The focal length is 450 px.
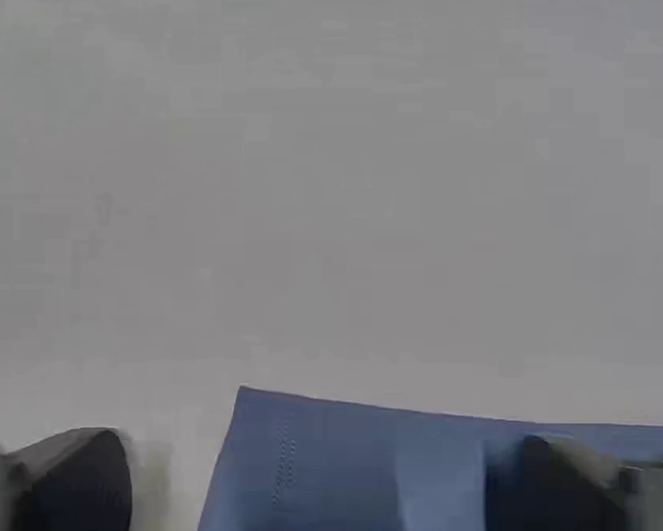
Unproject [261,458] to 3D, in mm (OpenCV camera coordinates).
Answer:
(-21, 58, 125)

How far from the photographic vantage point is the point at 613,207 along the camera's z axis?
0.175 metres

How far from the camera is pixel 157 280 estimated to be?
0.534 ft

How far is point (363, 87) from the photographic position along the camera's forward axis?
21.6 centimetres

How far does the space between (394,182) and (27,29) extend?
13.49 inches

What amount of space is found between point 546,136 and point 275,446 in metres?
0.183

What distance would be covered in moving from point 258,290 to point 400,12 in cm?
21.1

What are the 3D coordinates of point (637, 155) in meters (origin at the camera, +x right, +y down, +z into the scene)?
(0.158, -0.054, 0.191)

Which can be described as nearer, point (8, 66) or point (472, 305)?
point (472, 305)

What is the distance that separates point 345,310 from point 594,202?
0.402 feet

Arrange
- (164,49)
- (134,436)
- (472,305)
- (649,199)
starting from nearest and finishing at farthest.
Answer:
1. (134,436)
2. (472,305)
3. (649,199)
4. (164,49)

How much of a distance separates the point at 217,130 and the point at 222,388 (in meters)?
0.124

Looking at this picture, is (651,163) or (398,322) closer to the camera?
(398,322)

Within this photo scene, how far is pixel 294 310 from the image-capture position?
0.510ft

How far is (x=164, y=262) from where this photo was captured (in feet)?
0.547

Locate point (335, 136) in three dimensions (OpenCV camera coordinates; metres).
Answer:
(0.002, -0.059, 0.198)

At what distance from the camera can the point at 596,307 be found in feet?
0.495

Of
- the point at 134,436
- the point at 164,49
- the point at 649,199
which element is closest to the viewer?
the point at 134,436

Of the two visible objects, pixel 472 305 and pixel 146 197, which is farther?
pixel 146 197

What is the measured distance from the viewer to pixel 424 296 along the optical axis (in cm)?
15.7

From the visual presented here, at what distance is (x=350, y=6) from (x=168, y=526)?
0.297 m

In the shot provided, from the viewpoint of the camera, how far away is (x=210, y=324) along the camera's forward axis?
0.502ft

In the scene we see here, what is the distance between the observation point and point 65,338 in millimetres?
150
